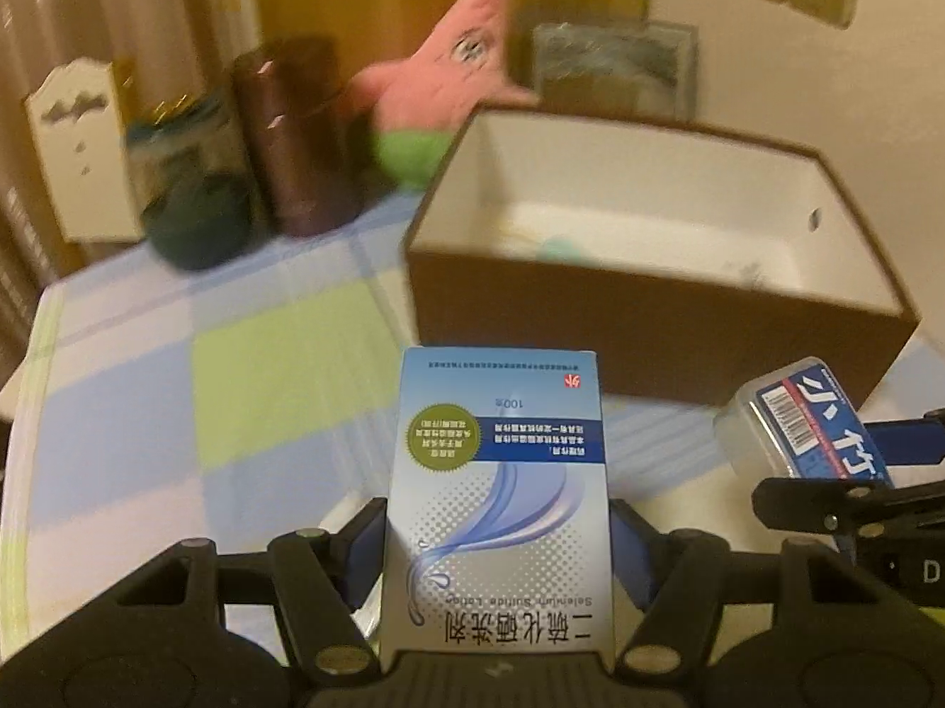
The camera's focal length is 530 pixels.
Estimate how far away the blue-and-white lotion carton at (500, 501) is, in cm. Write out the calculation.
True size ≈ 6.0 cm
Endpoints: (388, 500), (607, 502)
Apparent size = √((607 − 388)² + (502 − 500)²) = 219 px
Distance from the camera = focal length × true size / apparent size = 530 × 6.0 / 219 = 14.5 cm
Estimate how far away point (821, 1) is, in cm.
35.6
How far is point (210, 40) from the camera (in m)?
0.959
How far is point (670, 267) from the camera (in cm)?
46.7
